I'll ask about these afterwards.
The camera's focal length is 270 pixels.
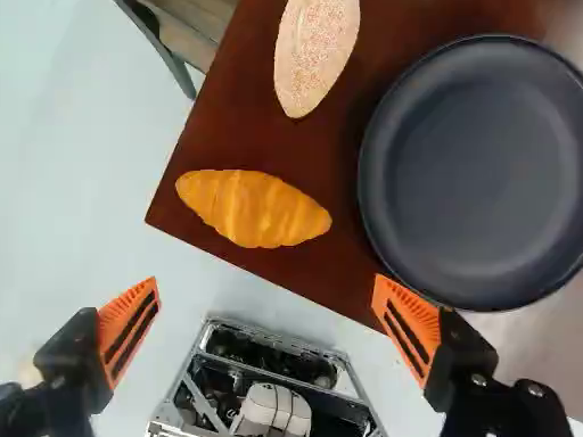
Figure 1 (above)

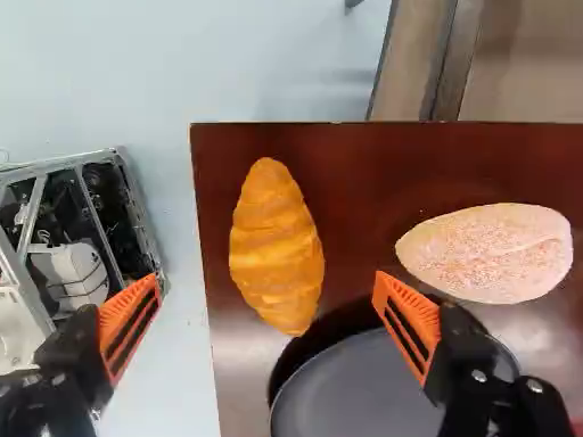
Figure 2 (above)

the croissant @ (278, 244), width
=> Something like 2.5 inches.
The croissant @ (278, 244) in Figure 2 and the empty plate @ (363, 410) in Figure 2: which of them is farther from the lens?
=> The empty plate is more distant.
